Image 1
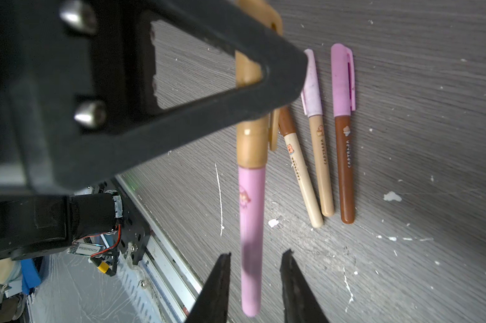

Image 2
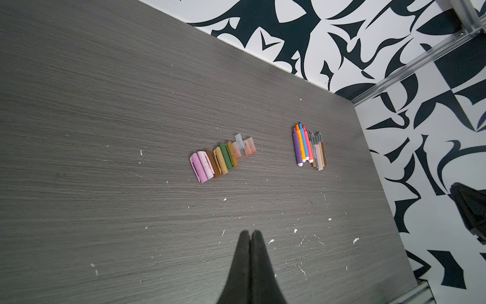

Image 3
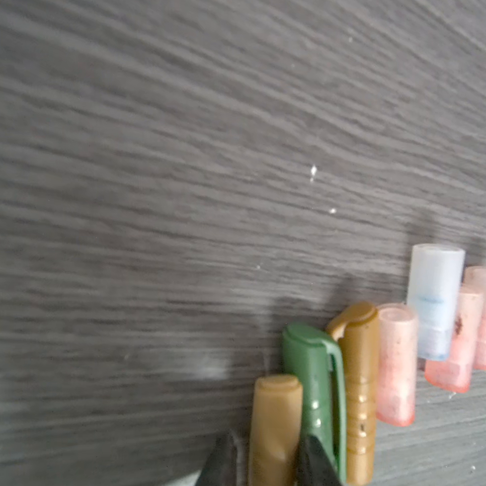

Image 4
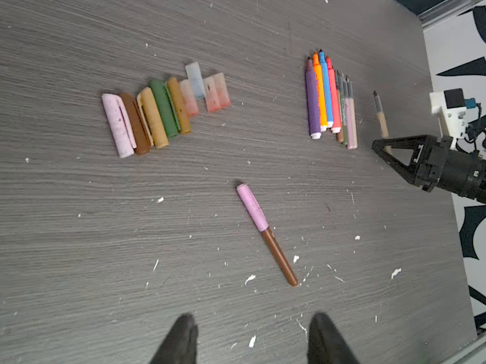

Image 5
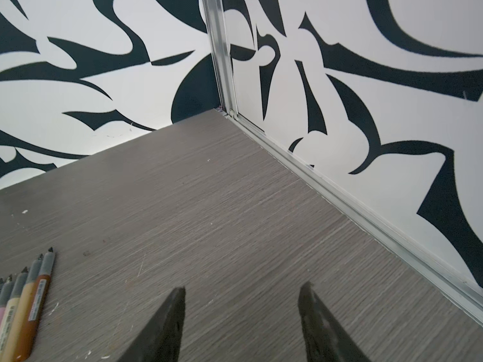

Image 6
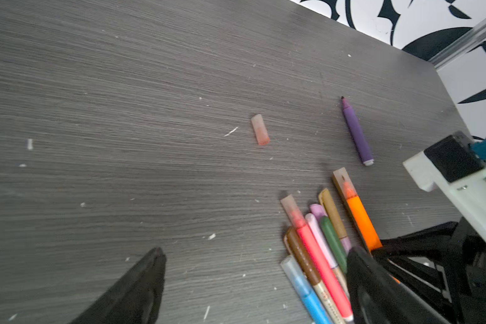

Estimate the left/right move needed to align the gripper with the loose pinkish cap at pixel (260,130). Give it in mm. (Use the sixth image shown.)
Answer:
Looks like 12 millimetres to the right.
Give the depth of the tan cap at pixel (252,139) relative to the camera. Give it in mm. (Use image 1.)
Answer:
Close to 80 millimetres.
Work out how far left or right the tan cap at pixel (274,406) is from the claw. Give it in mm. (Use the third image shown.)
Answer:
It's 3 millimetres to the right.
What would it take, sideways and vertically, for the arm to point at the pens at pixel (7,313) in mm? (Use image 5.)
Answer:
Correction is 247 millimetres to the left and 137 millimetres down.
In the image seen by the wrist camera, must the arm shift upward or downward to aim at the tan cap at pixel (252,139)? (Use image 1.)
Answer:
Nudge it up.
